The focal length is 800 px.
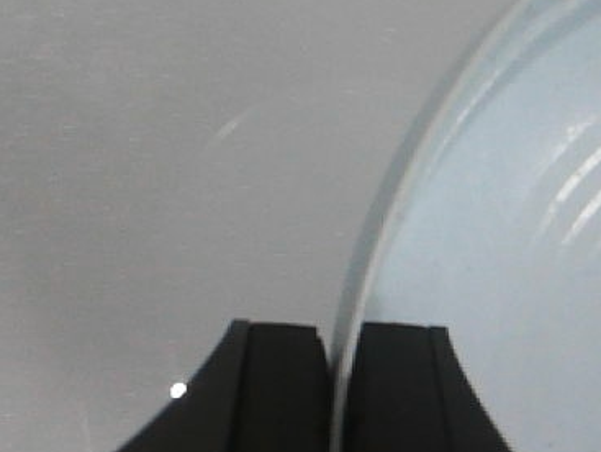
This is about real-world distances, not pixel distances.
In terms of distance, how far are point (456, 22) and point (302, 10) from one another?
0.05 m

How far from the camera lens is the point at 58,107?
0.22 meters

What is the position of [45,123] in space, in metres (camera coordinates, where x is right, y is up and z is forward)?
(-0.068, 0.028, 0.220)

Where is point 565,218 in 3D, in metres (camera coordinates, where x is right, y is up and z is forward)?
(0.048, 0.001, 0.144)

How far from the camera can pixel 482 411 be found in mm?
94

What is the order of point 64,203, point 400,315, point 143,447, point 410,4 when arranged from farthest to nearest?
1. point 410,4
2. point 64,203
3. point 400,315
4. point 143,447

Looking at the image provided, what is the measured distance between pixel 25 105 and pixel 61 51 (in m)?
0.02

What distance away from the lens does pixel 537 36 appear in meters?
0.13

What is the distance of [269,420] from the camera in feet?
0.30

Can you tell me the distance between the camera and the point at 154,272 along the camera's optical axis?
0.23 m

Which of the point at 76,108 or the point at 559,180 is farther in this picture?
the point at 76,108

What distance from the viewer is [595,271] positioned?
147 mm

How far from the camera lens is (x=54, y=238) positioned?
0.725 feet

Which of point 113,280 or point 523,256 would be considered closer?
point 523,256

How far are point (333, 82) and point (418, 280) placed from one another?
0.12 m

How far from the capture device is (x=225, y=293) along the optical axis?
233 millimetres

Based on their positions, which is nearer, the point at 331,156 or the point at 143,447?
the point at 143,447

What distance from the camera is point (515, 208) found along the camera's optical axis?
0.14 metres

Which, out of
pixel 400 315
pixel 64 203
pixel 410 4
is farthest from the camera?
pixel 410 4

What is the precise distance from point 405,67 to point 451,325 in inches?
5.01

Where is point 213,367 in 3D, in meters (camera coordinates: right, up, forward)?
(-0.011, -0.017, 0.100)

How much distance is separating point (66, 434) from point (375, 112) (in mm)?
127
